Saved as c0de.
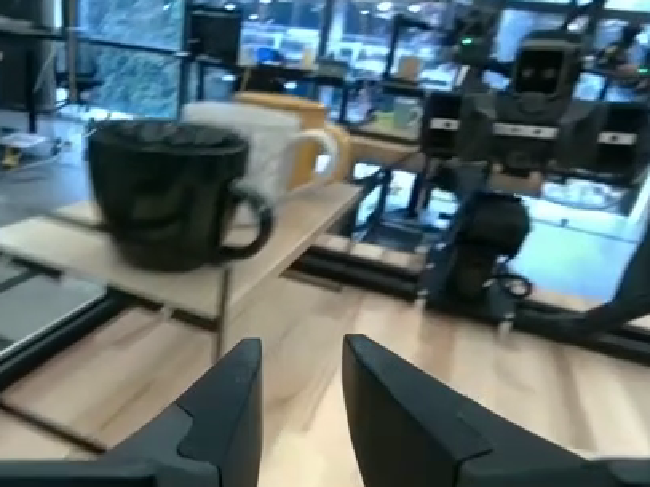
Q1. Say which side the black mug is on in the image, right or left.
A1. Left

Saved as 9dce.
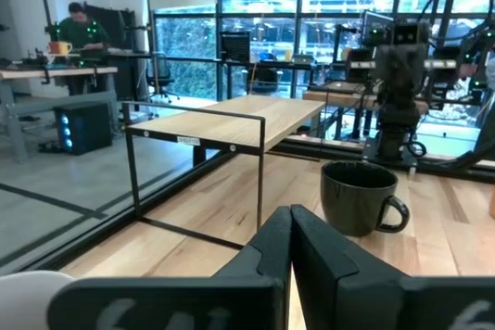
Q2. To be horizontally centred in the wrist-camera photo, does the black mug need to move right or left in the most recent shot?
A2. Left

